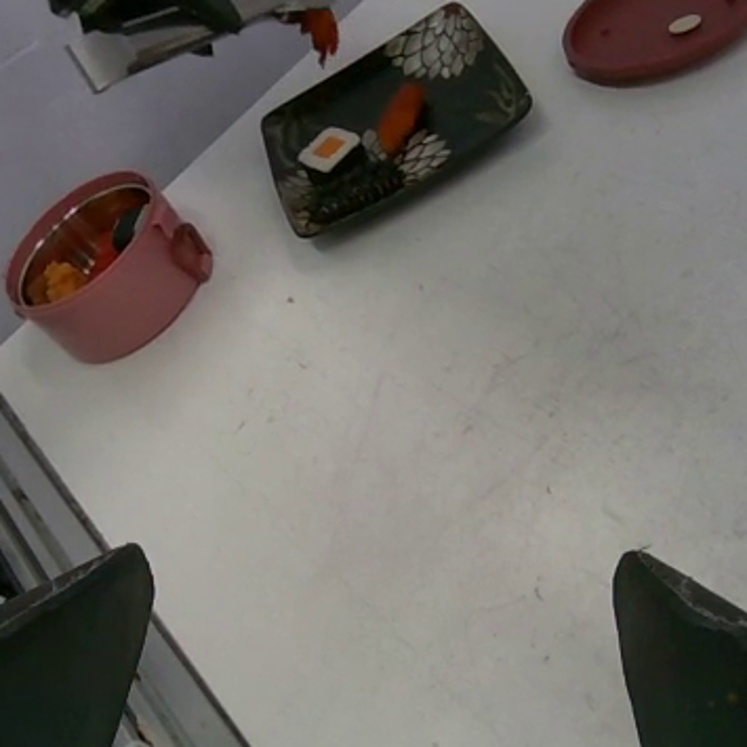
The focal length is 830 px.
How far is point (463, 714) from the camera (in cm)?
38.9
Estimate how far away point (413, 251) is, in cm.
57.0
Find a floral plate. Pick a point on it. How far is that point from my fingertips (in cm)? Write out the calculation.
Where the fingertips would meet: pixel (380, 569), depth ≈ 14.9 cm
Floral plate: pixel (478, 97), depth ≈ 60.7 cm
Forward = object depth − fingertip depth = 60.7 − 14.9 = 45.8 cm
Right of the fingertips ≈ 5.3 cm
Down from the fingertips ≈ -29.7 cm
Distance = √(forward² + right² + down²) = √(45.8² + 5.3² + (-29.7)²) = 54.8 cm
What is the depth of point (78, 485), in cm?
59.2
